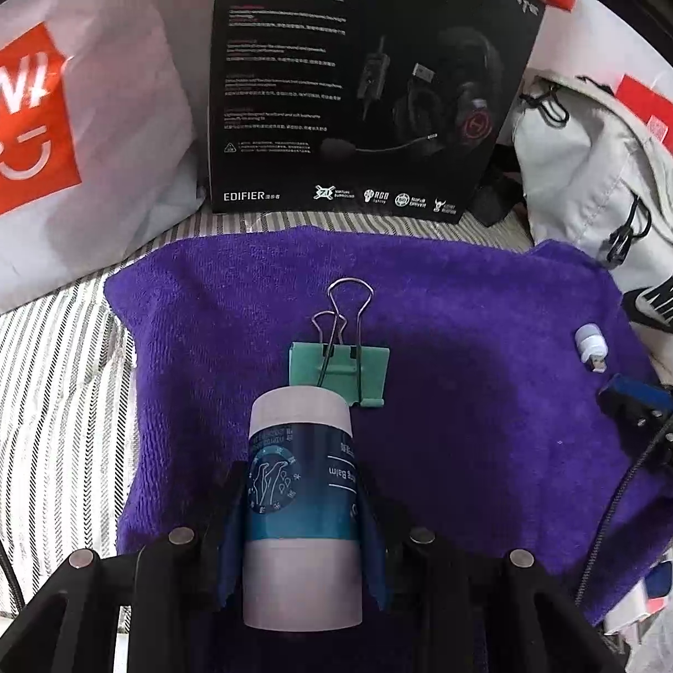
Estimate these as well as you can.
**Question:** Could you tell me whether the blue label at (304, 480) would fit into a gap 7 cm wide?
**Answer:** yes

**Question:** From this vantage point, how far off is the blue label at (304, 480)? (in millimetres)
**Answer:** It's about 91 mm away.

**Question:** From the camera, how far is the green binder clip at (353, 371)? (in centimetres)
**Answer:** Roughly 14.0 cm from the viewpoint.

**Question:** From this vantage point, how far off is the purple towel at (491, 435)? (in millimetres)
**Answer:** The depth is 148 mm.

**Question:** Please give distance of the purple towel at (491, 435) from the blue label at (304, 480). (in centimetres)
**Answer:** My estimate is 11.0 cm.

